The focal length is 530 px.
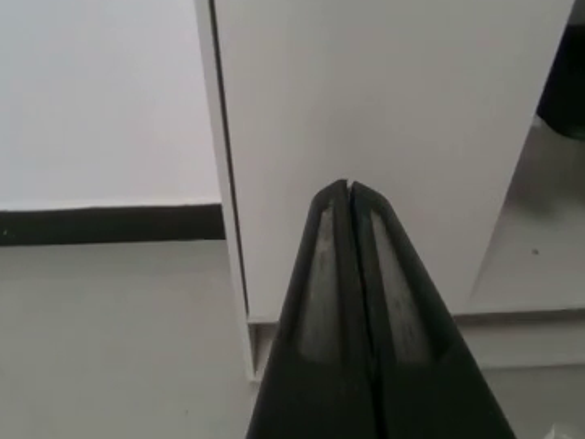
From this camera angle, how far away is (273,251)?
1.864ft

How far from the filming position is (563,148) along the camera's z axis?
870 millimetres

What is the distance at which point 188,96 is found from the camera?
78.2cm

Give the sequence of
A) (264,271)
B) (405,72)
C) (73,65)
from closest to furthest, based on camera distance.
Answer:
(405,72), (264,271), (73,65)

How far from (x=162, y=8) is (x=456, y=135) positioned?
43.2 centimetres

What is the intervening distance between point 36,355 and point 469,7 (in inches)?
30.07

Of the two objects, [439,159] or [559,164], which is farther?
[559,164]

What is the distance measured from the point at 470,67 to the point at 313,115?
0.14 meters

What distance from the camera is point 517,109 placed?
0.47 metres

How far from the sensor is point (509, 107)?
1.536 ft

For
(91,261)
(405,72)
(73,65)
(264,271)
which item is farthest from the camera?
(91,261)

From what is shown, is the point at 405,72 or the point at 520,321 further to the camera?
the point at 520,321

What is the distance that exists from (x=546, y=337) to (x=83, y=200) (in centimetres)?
78.1

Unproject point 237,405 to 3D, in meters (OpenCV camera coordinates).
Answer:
(-0.081, 0.267, 0.759)

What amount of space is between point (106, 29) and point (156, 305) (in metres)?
0.43

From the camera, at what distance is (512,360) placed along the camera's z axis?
783 mm

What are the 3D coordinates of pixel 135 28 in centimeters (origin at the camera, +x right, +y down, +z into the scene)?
(-21.2, -25.7, 71.3)

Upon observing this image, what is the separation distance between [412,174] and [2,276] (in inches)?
29.19

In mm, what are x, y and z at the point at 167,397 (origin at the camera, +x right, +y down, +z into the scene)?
(-182, 258, 767)

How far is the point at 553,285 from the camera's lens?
707 millimetres

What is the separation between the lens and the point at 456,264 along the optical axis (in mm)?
612

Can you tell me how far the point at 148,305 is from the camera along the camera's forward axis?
2.857 feet
